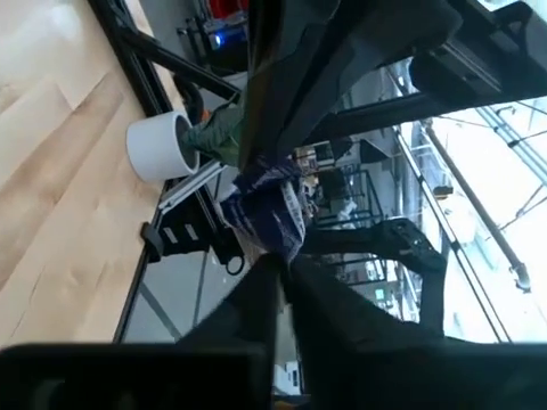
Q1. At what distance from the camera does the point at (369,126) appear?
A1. About 60.3 centimetres from the camera.

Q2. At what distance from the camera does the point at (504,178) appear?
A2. About 368.2 centimetres from the camera.

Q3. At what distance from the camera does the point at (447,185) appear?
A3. About 440.6 centimetres from the camera.

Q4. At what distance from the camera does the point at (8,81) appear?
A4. About 31.7 centimetres from the camera.

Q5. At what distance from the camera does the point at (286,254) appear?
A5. About 10.7 centimetres from the camera.

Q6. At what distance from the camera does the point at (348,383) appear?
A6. About 6.1 centimetres from the camera.

